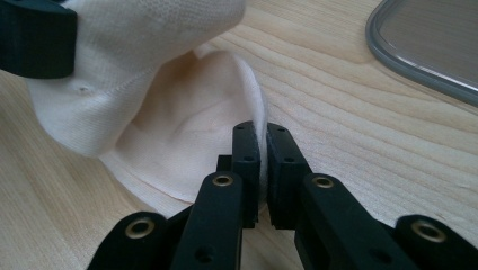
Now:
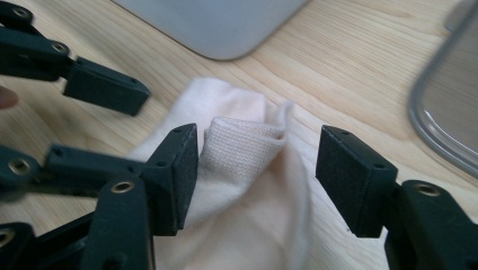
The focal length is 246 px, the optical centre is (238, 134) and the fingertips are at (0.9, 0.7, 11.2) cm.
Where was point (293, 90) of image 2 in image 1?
[254, 32]
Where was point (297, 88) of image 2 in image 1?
[258, 30]
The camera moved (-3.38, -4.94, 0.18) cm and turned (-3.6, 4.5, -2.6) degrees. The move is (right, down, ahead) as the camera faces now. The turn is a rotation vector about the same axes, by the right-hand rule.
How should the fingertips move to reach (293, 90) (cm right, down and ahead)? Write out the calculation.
In image 1: (254, 32)
Lens distortion: small
Without the rotation = (254, 32) rotated by (3.6, -4.5, 2.6) degrees = (240, 14)
Shift in y = 14 - 90 = -76 px
Pixels from centre = 14 - 134 = -120 px
Depth = (focal length × move down - pixels from centre × move ahead) / shift = (246 × (-4.94) - (-120) × 0.18) / (-76) = (-1215.24 - (-21.6)) / (-76) = -1193.64 / (-76) = 15.7 cm
Right of the camera = (x - centre x) × depth / focal length = (293 - 238) × 15.7 / 246 = 3.5 cm
Down from the camera = (y - centre y) × depth / focal length = (90 - 134) × 15.7 / 246 = -2.8 cm
Offset = (right, down, depth) - fingertips = (3.5, -2.8, 15.7) - (0.9, 0.7, 11.2) = (2.6, -3.5, 4.5) cm
Between the fingers? no
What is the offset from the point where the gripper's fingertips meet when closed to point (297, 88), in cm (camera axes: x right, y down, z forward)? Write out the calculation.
In image 1: (258, 30)
Lens distortion: small
Without the rotation = (258, 30) rotated by (3.6, -4.5, 2.6) degrees = (244, 12)
Shift in y = 12 - 88 = -76 px
Pixels from centre = 12 - 134 = -122 px
Depth = (focal length × move down - pixels from centre × move ahead) / shift = (246 × (-4.94) - (-122) × 0.18) / (-76) = (-1215.24 - (-21.96)) / (-76) = -1193.28 / (-76) = 15.7 cm
Right of the camera = (x - centre x) × depth / focal length = (297 - 238) × 15.7 / 246 = 3.8 cm
Down from the camera = (y - centre y) × depth / focal length = (88 - 134) × 15.7 / 246 = -2.9 cm
Offset = (right, down, depth) - fingertips = (3.8, -2.9, 15.7) - (0.9, 0.7, 11.2) = (2.9, -3.6, 4.5) cm
Between the fingers? no
